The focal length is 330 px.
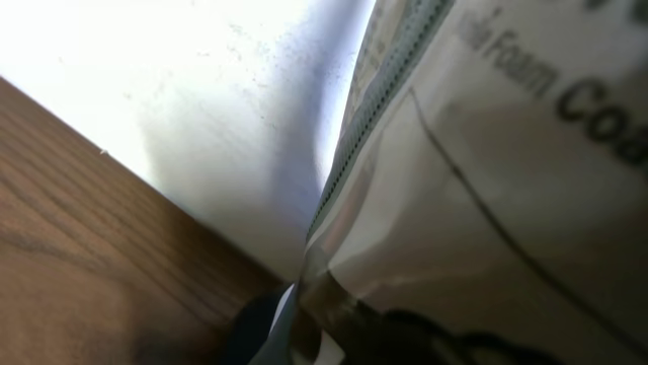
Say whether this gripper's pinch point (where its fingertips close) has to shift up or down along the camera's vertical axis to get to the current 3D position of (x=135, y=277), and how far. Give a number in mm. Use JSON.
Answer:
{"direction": "down", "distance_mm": 26}

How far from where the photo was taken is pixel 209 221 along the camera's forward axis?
0.825ft

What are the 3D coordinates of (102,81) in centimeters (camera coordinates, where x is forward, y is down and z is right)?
(19.2, -5.9, -12.9)

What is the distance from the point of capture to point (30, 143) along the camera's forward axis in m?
0.20

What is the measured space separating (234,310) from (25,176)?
157mm

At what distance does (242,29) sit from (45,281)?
171mm

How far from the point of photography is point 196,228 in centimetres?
25.4

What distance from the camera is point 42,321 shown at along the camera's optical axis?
16.8 cm

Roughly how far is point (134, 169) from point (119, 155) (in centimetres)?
1.3

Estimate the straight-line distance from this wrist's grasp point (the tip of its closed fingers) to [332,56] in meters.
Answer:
0.11

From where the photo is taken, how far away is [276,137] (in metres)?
0.19

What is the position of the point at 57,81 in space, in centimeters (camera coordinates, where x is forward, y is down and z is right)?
(19.9, -6.1, -16.2)

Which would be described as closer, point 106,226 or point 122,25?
point 122,25

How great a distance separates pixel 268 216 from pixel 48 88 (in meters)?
0.16

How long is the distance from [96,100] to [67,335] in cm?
13.5

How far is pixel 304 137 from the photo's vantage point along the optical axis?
185 millimetres

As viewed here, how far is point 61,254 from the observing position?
0.19 metres

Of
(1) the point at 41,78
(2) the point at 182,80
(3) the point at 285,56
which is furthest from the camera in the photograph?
(1) the point at 41,78

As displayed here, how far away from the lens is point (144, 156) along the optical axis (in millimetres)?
223

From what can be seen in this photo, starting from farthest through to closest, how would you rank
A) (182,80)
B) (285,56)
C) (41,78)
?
(41,78) → (182,80) → (285,56)

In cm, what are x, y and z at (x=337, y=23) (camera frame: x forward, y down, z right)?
(14.6, -7.0, 0.7)

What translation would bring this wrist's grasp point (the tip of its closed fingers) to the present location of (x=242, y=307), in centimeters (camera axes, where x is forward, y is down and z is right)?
(13.6, 5.4, -5.5)

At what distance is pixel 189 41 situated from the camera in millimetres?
165

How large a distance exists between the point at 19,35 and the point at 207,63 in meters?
0.12

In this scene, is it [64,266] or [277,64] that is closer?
[277,64]

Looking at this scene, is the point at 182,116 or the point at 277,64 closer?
the point at 277,64
